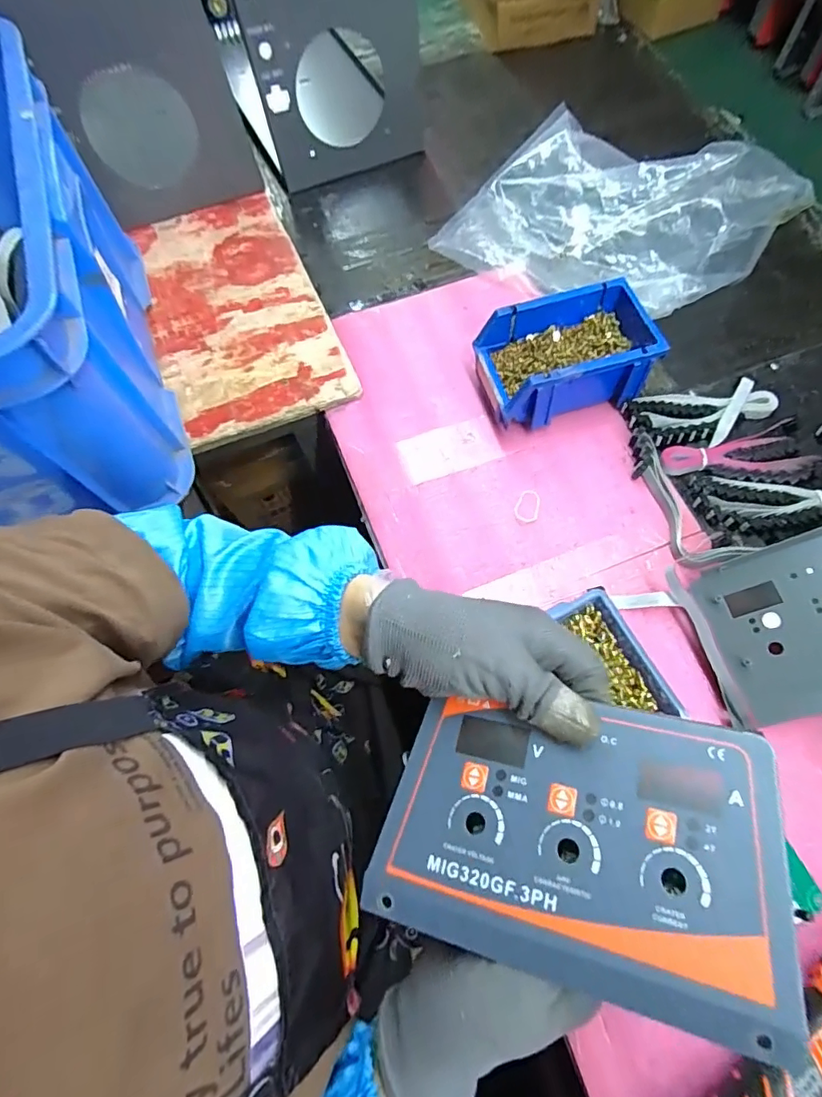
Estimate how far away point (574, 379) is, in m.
0.467
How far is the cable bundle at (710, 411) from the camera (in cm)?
51.4
